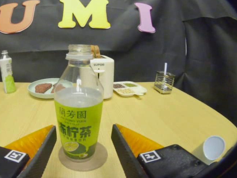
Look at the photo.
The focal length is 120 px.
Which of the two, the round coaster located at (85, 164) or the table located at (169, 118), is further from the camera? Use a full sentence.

Comparing how far the round coaster located at (85, 164) and the table located at (169, 118) are from the camera, the farther is the table.

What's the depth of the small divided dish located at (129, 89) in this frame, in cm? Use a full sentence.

The small divided dish located at (129, 89) lies at roughly 53.4 cm from the camera.

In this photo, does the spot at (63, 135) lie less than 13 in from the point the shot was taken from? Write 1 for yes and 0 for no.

1

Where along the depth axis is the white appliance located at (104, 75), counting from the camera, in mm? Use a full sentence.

The range from the camera to the white appliance located at (104, 75) is 386 mm.

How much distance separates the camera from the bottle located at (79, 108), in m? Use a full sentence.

Looking through the camera, the bottle located at (79, 108) is about 0.118 m away.

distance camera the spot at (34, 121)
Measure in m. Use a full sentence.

The spot at (34, 121) sits 0.241 m from the camera.

